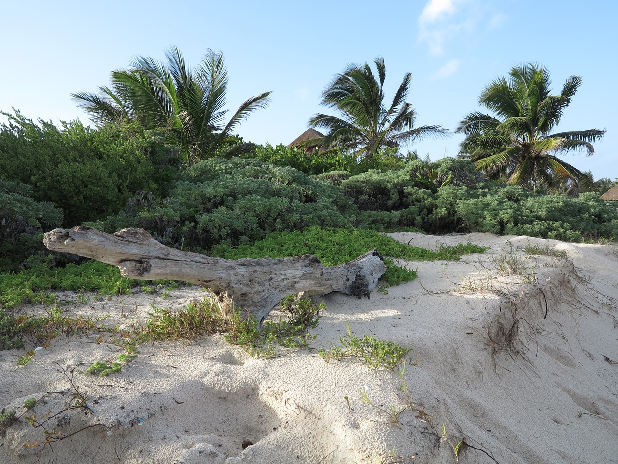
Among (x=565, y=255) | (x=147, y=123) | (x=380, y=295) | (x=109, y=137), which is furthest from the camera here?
(x=147, y=123)

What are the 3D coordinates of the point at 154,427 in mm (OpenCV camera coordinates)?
(-928, 1168, 2275)

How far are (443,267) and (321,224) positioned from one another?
2.53m

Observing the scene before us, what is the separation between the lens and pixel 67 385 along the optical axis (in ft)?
8.14

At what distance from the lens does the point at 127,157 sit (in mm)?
7699

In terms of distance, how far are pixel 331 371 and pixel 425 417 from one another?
0.68 m

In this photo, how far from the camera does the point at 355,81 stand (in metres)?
20.9

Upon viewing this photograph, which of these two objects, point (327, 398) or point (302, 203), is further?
point (302, 203)

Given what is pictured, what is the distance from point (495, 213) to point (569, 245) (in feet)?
6.09

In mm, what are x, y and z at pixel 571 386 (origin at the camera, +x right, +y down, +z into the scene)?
(2362, 1391, 3410)

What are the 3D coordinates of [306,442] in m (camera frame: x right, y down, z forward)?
(-0.01, 1.22, 2.19)

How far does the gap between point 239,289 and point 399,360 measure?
149 cm

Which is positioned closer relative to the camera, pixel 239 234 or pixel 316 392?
pixel 316 392

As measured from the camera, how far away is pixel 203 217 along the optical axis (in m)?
6.22

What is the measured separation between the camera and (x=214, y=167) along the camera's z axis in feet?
30.5

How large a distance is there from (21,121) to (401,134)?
18904 millimetres

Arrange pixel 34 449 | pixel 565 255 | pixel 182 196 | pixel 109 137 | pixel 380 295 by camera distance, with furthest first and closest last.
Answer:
pixel 109 137
pixel 182 196
pixel 565 255
pixel 380 295
pixel 34 449

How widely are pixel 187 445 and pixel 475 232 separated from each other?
8628 mm

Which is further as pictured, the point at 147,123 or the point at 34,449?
the point at 147,123

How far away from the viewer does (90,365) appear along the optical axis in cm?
273

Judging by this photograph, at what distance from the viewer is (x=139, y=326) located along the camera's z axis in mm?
3445

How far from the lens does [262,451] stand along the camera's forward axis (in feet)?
6.97

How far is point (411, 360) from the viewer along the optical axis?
296 cm
